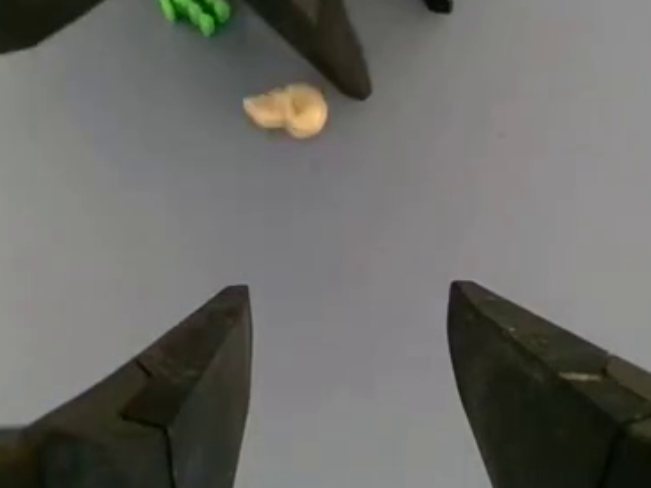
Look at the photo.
* **depth to pixel (48, 281):** 172 mm
* **Euclidean distance pixel (586, 460) to pixel (405, 50):** 146 mm
* **pixel (428, 215) camera range:** 186 mm
* **3D dist pixel (300, 366) to pixel (48, 281):** 82 mm
* **pixel (405, 50) range from camera:** 184 mm
